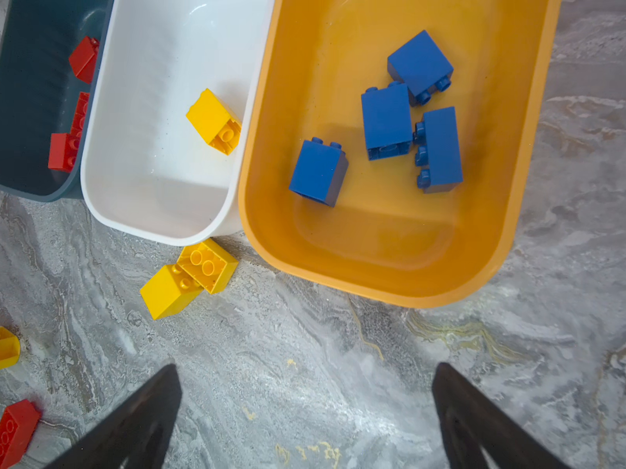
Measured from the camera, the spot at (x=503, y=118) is 16 cm away.
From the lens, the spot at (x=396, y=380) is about 21 cm away.
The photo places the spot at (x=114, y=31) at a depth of 23 cm.
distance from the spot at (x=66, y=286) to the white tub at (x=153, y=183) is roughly 18 cm
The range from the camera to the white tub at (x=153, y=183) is 28 cm.
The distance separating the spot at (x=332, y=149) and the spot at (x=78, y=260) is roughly 34 cm.
